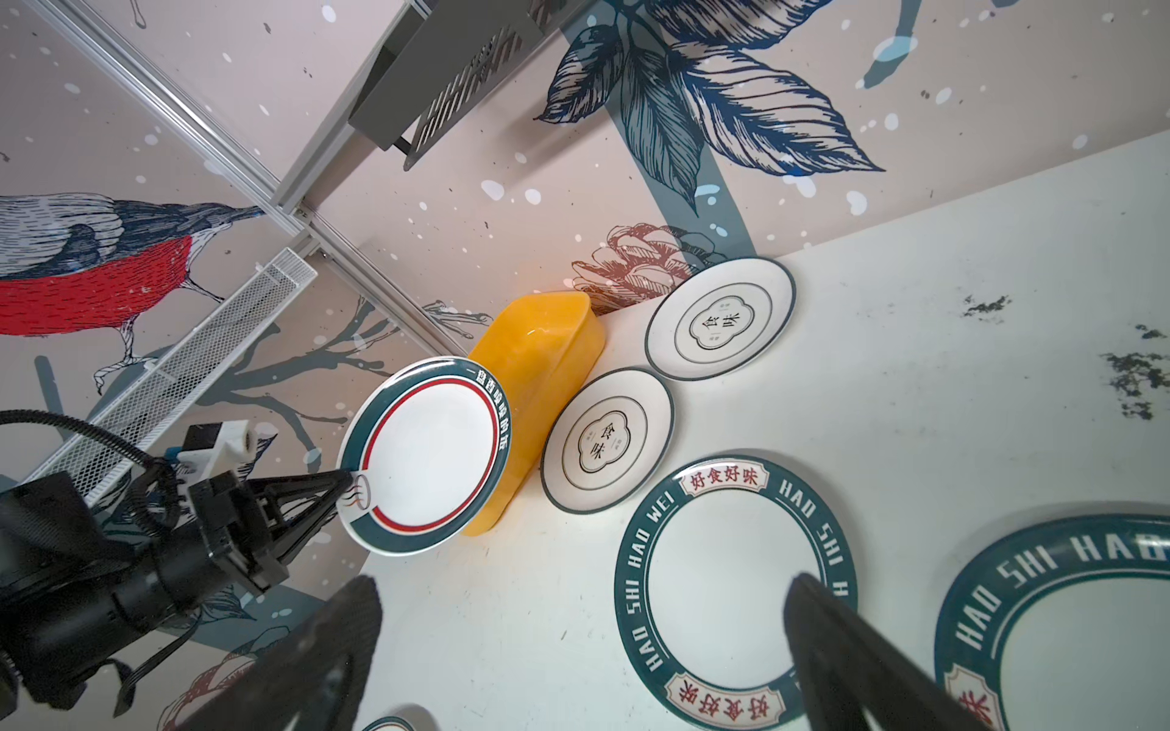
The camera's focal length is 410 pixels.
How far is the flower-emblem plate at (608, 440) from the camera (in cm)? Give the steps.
Actual size ≈ 18.1 cm
Edge pixels: (552, 502), (663, 380)
Size in the image = √((663 − 552)² + (502 − 380)²) = 165 px
Depth = focal length × actual size ÷ size in the image = 410 × 18.1 ÷ 165 = 45.0 cm
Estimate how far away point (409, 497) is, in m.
0.382
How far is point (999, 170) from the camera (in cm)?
38.9
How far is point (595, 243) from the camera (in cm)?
59.8
